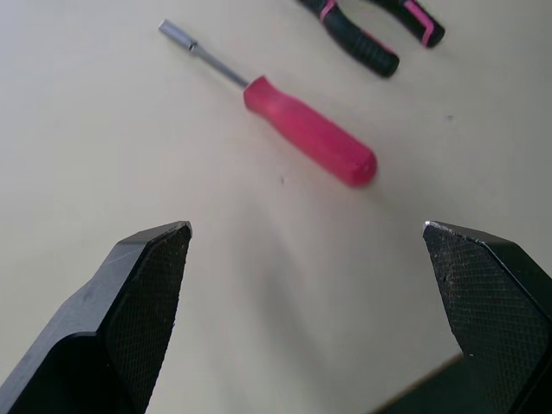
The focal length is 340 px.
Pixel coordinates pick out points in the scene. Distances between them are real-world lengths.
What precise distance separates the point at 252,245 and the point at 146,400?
10.3 centimetres

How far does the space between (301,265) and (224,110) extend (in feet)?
0.33

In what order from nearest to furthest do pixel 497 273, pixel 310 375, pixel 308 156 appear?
pixel 497 273 → pixel 310 375 → pixel 308 156

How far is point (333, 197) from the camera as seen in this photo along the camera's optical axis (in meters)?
0.18

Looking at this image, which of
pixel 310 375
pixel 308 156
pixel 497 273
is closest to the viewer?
pixel 497 273

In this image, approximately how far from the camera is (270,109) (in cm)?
18.3

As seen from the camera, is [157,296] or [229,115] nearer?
[157,296]

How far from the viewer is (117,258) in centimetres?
6.9

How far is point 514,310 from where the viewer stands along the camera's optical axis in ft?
0.21

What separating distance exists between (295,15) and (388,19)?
0.199 feet

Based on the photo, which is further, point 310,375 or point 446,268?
point 310,375

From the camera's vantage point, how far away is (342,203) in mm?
178

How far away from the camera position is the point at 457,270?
8.3 cm

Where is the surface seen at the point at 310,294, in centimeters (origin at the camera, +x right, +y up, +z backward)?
(1.6, -4.1, -15.9)

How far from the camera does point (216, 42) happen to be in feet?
0.71

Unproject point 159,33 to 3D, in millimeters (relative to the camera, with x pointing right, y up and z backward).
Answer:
(-76, 113, -221)

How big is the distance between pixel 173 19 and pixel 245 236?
0.16 m

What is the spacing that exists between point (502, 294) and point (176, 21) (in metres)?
0.24

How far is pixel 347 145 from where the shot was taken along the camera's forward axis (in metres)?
0.17

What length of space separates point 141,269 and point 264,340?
0.323 feet

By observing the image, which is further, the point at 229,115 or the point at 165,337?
the point at 229,115

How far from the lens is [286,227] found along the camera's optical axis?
6.81 inches

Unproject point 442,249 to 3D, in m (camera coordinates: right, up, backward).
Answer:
(0.044, -0.011, -0.091)
